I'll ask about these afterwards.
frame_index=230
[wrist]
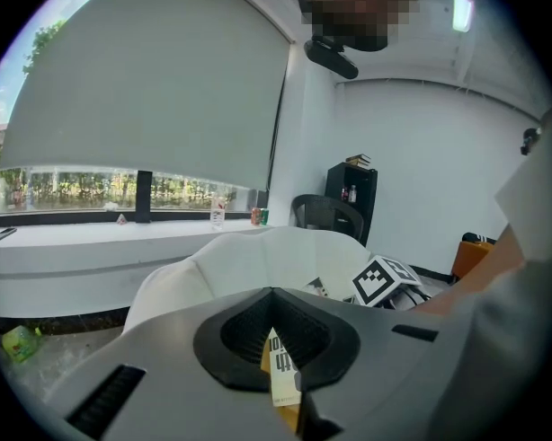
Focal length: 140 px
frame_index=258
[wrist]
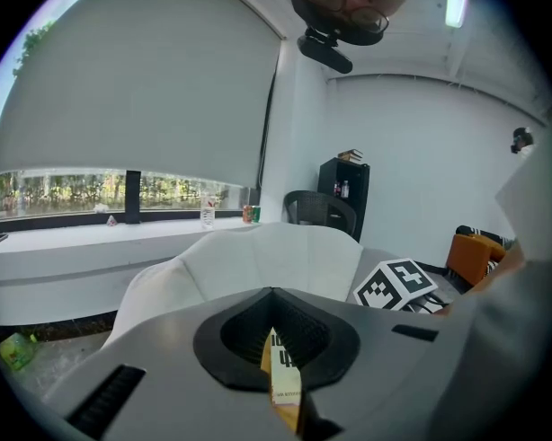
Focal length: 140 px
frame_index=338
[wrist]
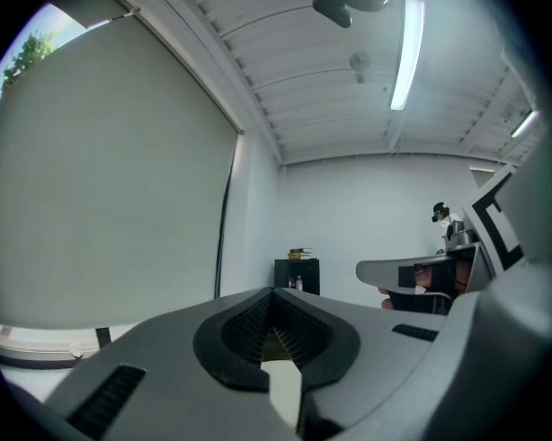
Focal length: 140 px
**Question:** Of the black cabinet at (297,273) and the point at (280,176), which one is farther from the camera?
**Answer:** The point at (280,176) sits farther back.

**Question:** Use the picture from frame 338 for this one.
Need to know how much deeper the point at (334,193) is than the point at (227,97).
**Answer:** About 995mm further away.

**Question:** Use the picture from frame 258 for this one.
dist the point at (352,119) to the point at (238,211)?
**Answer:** About 2046mm apart.

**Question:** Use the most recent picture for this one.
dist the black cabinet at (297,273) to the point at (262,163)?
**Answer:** About 1455mm, straight-line.

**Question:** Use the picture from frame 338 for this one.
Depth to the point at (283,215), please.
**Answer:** Its depth is about 2263mm.

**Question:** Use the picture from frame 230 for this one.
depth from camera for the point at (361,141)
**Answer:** Close to 1575mm.

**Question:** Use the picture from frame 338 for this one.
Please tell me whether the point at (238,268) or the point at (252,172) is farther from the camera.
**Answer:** The more distant is the point at (252,172).

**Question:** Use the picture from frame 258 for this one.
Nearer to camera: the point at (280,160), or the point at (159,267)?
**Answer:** Going with the point at (159,267).

